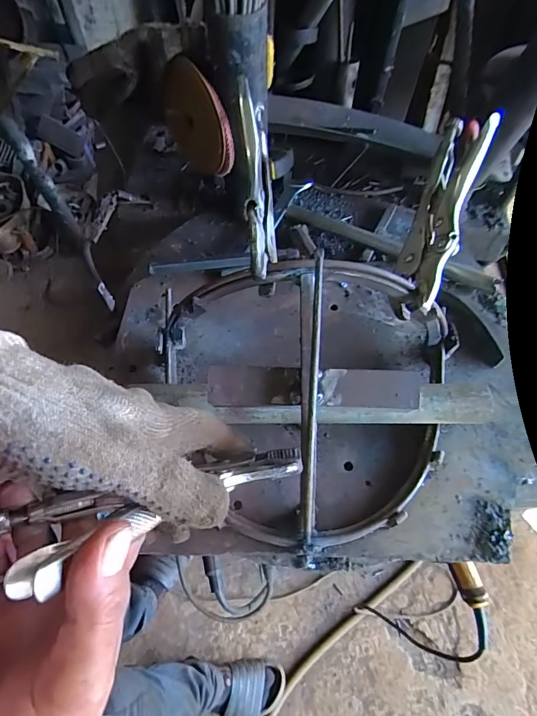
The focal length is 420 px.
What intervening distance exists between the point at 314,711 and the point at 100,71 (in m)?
1.24

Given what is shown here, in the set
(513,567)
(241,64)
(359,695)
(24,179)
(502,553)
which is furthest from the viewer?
(24,179)

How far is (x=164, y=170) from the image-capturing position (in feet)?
1.89

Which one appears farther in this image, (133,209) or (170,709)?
(170,709)

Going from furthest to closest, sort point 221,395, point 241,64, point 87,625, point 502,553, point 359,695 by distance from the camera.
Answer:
1. point 359,695
2. point 241,64
3. point 502,553
4. point 221,395
5. point 87,625

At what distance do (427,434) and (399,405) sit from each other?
9.3cm

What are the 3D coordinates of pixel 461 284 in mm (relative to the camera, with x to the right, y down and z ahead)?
(204, -77, 442)

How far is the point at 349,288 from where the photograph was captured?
44.7 centimetres

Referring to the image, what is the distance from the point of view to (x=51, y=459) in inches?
7.04

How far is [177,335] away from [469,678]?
113.3cm

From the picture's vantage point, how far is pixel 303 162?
60.5 centimetres

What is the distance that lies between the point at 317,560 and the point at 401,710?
925mm

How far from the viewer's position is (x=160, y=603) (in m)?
0.99

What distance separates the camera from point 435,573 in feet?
3.54

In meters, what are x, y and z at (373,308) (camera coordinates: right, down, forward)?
(0.109, -0.052, 0.436)

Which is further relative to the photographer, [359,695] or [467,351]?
[359,695]

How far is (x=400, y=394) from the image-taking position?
28.4 centimetres

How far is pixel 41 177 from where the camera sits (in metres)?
1.22

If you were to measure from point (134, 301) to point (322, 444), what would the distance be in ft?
0.78

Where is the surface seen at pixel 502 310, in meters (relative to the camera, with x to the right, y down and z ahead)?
(0.241, -0.049, 0.431)

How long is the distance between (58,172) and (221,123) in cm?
146.6

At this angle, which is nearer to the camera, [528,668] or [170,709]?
[170,709]

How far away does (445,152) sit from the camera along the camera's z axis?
1.202 ft
